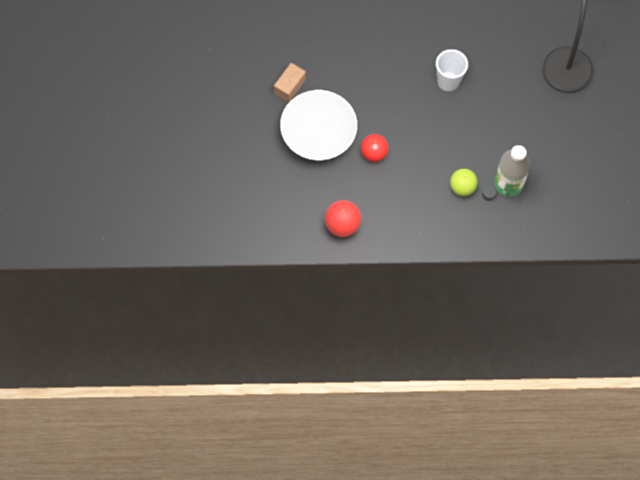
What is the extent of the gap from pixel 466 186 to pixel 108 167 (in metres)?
0.795

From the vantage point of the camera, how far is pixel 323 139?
3600 millimetres

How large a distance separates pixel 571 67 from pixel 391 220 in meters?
0.558

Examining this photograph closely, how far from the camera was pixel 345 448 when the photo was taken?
370.5 centimetres

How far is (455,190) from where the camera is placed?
11.580 feet

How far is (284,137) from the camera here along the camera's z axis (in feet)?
11.634

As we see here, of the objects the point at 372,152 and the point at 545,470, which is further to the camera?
the point at 545,470

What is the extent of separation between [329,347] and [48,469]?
32.99 inches

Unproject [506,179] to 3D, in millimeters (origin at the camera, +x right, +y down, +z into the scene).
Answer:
(403, -131, 3469)

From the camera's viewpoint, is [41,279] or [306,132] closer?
[306,132]

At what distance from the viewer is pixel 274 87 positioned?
361.0 cm

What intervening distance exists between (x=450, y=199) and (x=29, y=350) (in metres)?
1.316

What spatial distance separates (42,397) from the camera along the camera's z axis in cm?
323.8

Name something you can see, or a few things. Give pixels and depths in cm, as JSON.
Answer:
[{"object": "cup", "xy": [450, 69], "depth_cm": 365.4}, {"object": "bowl", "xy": [318, 125], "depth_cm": 361.2}]

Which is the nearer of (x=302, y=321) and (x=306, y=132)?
(x=306, y=132)

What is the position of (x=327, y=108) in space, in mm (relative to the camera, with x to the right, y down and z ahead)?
(17, -296, 3612)

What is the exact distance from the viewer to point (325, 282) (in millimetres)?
4321

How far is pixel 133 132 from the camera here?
3.603 meters
